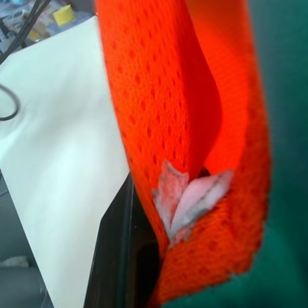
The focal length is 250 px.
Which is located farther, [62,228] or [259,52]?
[62,228]

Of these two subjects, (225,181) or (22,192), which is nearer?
(225,181)

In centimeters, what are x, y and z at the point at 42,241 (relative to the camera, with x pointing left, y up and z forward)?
(11.2, -8.8, 25.0)

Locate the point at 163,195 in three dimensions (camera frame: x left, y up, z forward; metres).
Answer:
(-0.002, -0.010, 0.063)

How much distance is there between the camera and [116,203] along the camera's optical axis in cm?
6.4

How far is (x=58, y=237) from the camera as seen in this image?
250 millimetres

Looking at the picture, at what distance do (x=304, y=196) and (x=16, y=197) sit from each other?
1.047 ft

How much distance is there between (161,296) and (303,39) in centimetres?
6.2

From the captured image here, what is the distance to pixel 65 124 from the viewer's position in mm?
375

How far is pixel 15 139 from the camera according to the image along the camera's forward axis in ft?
1.248

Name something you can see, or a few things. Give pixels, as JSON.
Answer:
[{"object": "strap", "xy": [190, 129]}]

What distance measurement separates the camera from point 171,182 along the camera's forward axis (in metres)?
0.064

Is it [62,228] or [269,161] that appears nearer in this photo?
[269,161]

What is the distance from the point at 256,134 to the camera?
61 millimetres

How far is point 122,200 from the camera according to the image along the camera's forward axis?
0.063m

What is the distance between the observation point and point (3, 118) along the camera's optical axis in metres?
0.424

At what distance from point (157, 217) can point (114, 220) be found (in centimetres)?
1.0
